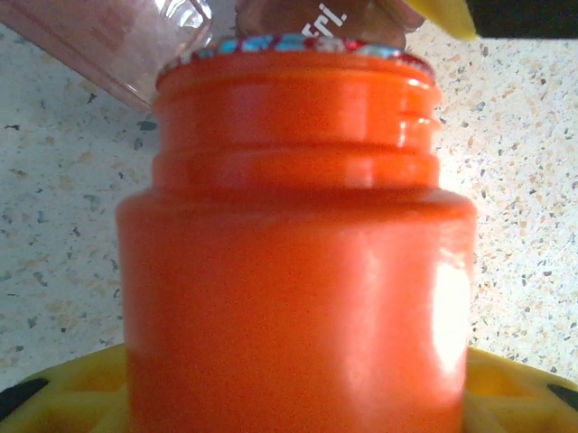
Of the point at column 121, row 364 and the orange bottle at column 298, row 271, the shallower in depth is the orange bottle at column 298, row 271.
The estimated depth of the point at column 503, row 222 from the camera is 134 mm.
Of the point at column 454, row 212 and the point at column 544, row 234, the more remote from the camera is the point at column 544, row 234.
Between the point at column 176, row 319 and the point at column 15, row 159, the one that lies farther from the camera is the point at column 15, row 159.
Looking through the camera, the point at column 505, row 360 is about 67 mm away.
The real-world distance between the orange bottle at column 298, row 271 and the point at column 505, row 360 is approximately 52 mm.
